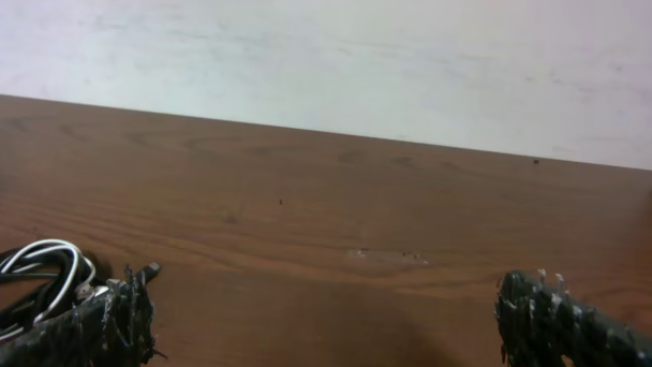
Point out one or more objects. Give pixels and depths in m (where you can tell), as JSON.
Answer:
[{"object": "cables", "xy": [31, 272]}, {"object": "pale wall", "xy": [331, 55], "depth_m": 0.556}]

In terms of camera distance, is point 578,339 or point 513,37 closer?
point 578,339

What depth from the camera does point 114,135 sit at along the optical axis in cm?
53.0

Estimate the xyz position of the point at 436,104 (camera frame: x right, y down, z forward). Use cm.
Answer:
(18.6, -13.2, 58.7)

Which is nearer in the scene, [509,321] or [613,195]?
[509,321]

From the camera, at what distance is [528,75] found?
0.561 meters

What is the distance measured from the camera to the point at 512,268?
1.195 feet

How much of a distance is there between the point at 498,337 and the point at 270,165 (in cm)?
33.8

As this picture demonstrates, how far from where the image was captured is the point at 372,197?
1.485ft

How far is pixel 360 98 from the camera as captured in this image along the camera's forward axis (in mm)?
587

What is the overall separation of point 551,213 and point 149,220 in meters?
0.500

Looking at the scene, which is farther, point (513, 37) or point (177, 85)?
point (177, 85)

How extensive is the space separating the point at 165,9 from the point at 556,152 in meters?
0.700

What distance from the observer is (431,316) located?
0.301 meters

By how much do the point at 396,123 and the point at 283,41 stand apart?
0.763ft

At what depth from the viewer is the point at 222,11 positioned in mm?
531

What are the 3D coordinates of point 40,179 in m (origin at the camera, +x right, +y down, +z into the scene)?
(-0.350, -0.005, 0.413)

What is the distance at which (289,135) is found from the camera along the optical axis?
0.587 meters
